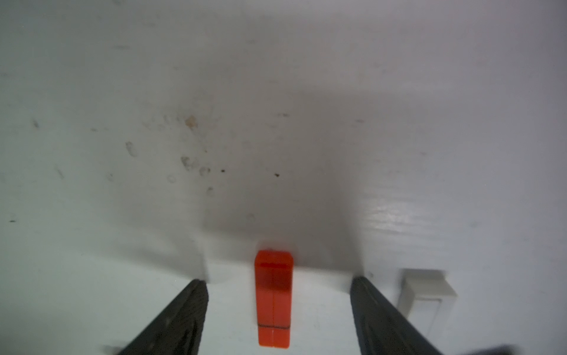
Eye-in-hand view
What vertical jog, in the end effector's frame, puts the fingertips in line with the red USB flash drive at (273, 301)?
Down: 2 mm
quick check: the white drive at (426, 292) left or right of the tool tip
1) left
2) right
2) right
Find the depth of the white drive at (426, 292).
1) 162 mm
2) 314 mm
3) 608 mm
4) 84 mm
4) 84 mm
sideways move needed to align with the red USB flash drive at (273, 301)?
Left: 4 mm
